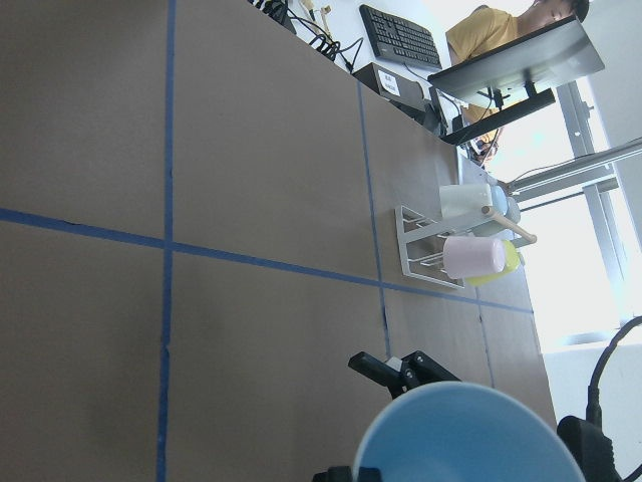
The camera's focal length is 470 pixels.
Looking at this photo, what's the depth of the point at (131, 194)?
465 mm from the camera.
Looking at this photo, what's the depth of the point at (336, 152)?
774 mm from the camera.
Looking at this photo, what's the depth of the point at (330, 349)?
634 mm from the camera.
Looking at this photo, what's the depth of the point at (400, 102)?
1109 mm from the camera.
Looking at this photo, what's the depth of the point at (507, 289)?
1245 mm from the camera.
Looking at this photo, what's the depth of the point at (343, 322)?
672 mm from the camera.
